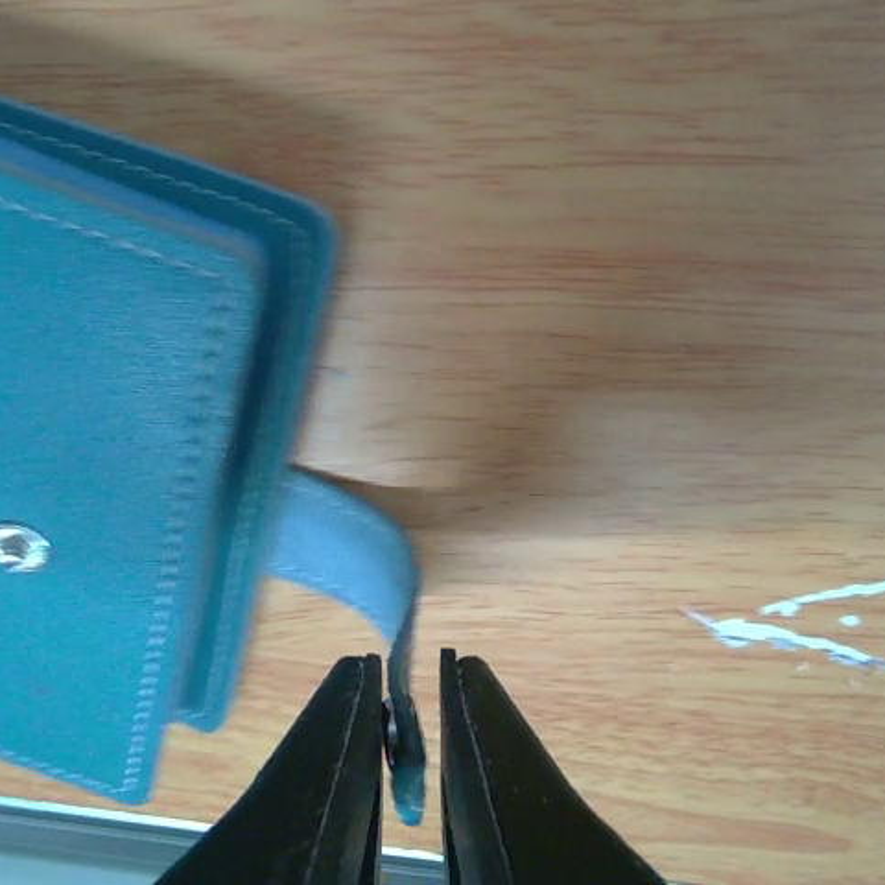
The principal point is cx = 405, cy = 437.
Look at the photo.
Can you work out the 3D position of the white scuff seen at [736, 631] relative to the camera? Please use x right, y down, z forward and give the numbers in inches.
2.1, 1.2, 4.6
